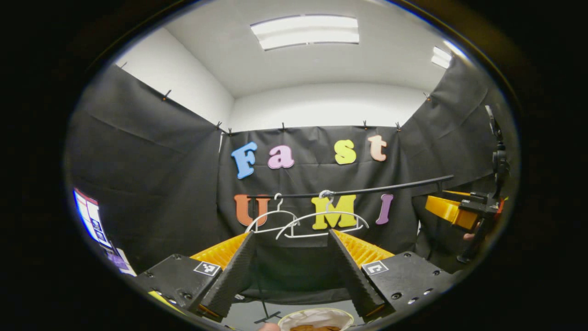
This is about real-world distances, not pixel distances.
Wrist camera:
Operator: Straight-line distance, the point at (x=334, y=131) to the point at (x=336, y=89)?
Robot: approximately 102.6cm
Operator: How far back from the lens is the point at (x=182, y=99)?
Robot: approximately 107.0cm
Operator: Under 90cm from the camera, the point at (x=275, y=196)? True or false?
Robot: true
